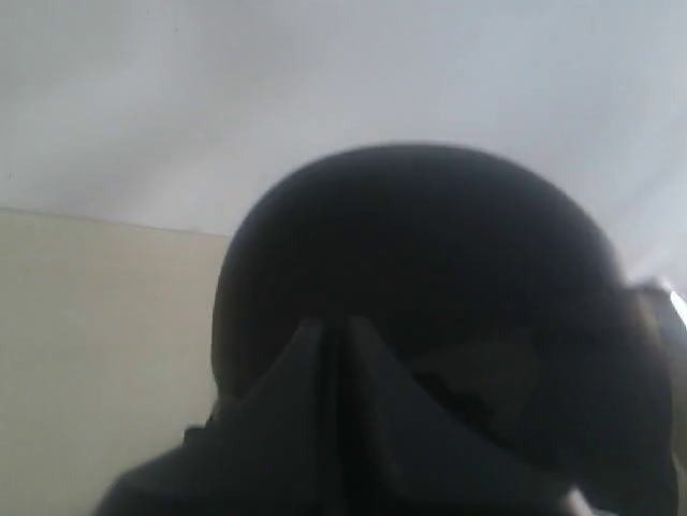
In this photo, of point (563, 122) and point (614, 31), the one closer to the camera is point (614, 31).
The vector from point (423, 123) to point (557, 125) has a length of 9.0 inches.
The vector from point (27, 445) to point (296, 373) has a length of 17.6 inches.
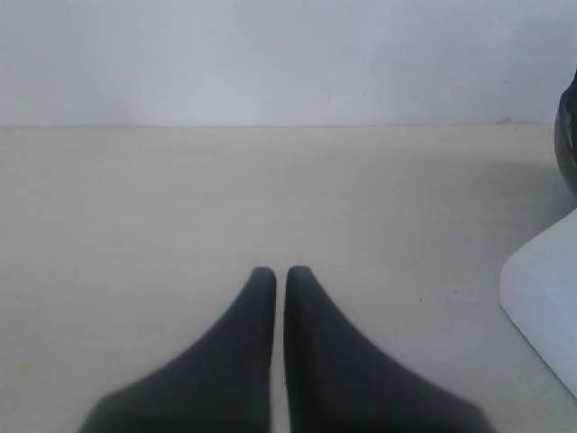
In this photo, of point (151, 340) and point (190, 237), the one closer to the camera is point (151, 340).
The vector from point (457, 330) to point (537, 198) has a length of 9.7 inches.
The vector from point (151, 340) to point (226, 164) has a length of 11.3 inches.
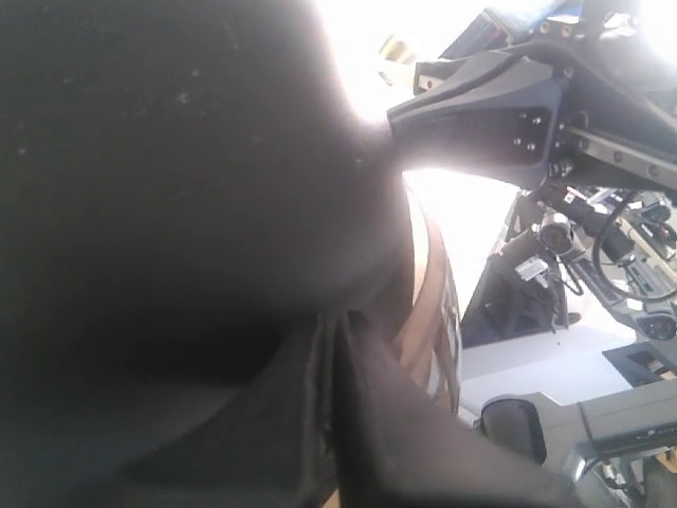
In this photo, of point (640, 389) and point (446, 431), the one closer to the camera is point (446, 431).
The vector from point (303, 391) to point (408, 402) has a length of 0.6 inches.
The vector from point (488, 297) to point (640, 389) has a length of 32.0 inches.
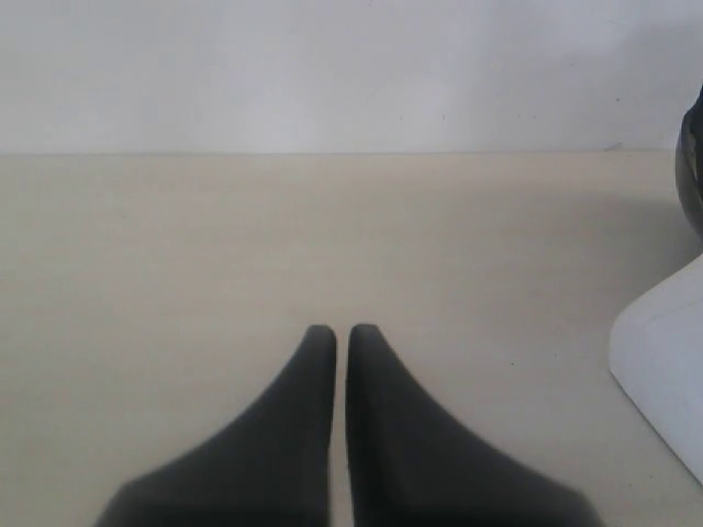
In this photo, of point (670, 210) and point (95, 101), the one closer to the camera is point (670, 210).
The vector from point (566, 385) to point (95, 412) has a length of 12.0 inches.
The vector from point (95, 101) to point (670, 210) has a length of 25.8 inches.
